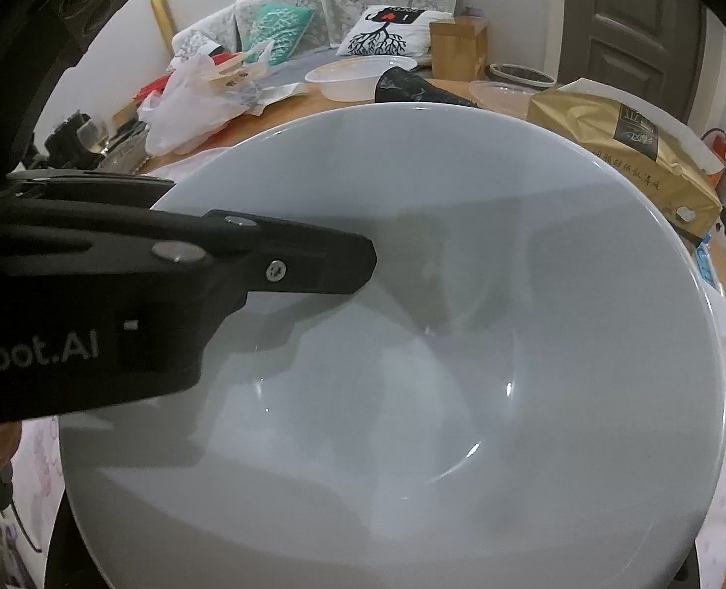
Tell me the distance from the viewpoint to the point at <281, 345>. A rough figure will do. 10 cm
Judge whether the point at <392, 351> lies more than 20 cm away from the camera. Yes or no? No
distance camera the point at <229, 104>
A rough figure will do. 28 cm
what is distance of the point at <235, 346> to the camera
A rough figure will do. 10 cm
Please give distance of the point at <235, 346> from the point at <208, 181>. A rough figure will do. 5 cm
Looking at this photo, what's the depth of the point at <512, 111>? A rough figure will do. 26 cm
